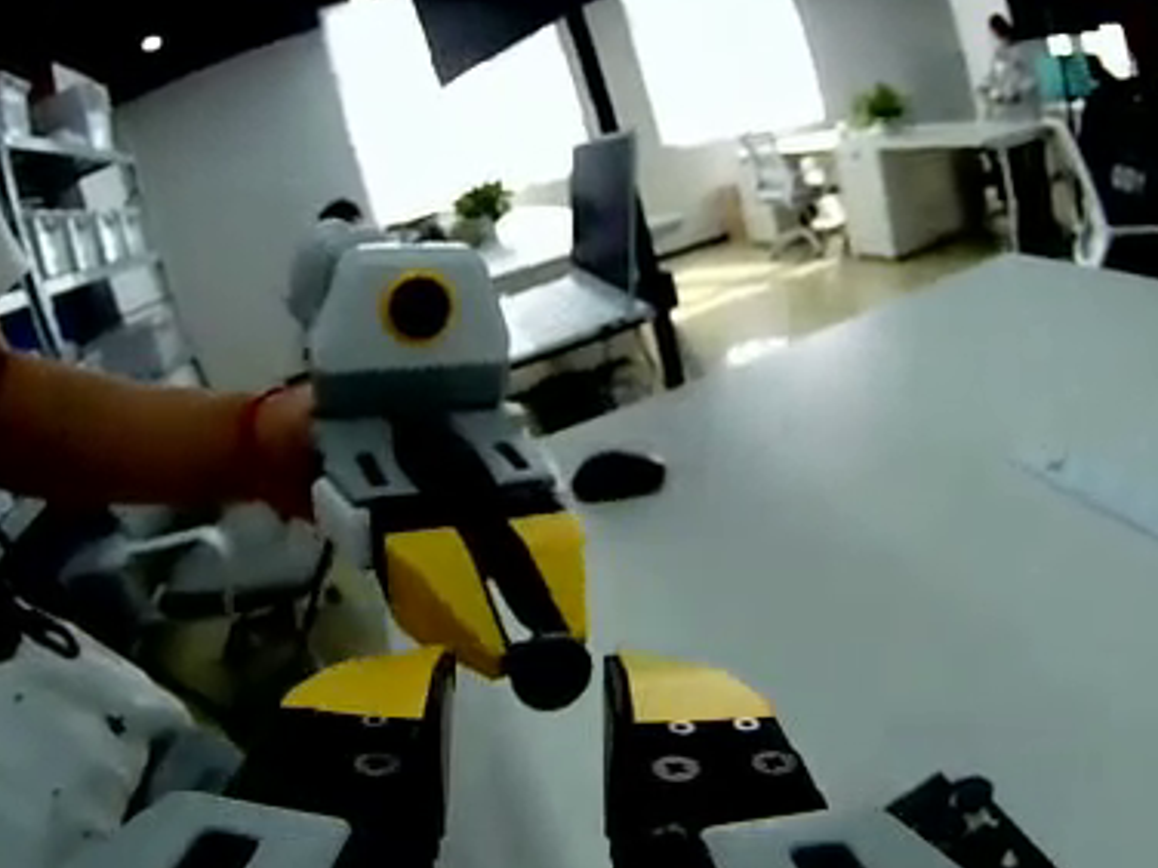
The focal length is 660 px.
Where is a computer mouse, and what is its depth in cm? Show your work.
Pixel: (614, 475)
Edge pixels: (575, 480), (664, 468)
Span in the image = √((664 - 575)² + (480 - 468)²) = 90 px
Physical span ≈ 9.4 cm
Distance = focal length × physical span / span in the image = 660 × 9.4 / 90 = 68.9 cm
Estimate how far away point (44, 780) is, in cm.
15.3
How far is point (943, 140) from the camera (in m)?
3.009
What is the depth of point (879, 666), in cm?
34.9
